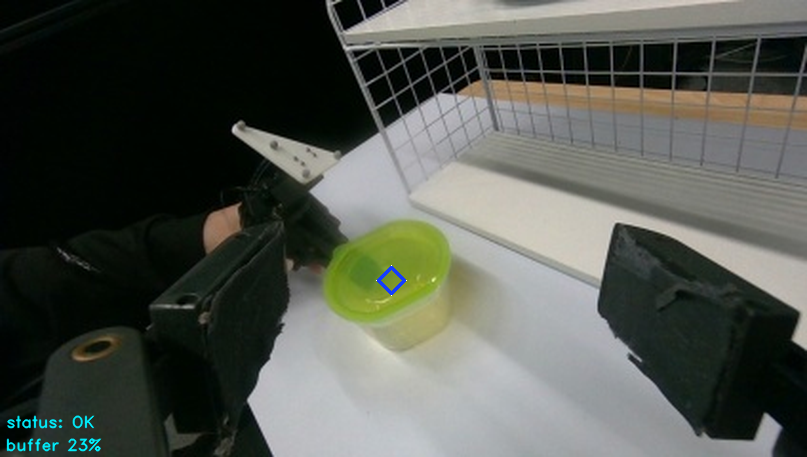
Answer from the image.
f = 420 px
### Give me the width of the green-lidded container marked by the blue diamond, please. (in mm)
Just about 99 millimeters.

